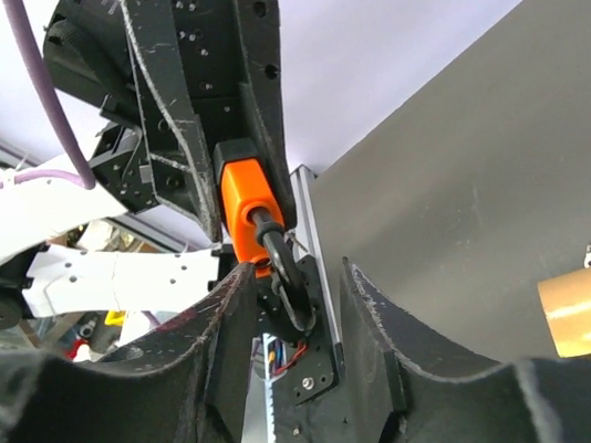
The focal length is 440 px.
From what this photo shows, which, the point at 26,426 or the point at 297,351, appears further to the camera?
the point at 297,351

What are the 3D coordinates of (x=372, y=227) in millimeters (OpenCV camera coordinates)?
(102, 7, 571)

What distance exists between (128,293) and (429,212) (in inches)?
13.67

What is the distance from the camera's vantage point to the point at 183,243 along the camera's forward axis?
84.3cm

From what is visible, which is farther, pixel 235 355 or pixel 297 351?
pixel 297 351

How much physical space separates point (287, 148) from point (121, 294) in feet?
1.297

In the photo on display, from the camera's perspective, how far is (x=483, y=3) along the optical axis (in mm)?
604

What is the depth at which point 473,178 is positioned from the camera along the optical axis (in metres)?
0.483

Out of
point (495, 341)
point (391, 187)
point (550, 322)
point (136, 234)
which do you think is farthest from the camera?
point (136, 234)

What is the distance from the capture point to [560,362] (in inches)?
1.35

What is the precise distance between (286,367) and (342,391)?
47.5 cm

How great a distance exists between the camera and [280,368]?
21.66 inches

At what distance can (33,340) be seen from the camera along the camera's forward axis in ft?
10.473

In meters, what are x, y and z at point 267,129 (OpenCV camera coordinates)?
(-0.013, -0.042, 0.197)

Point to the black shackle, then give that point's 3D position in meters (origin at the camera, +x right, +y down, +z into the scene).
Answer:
(286, 274), at (-0.003, 0.016, 0.136)

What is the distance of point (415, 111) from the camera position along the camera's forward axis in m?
0.620

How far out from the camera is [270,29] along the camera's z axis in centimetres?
21.4

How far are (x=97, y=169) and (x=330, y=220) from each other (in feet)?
1.222
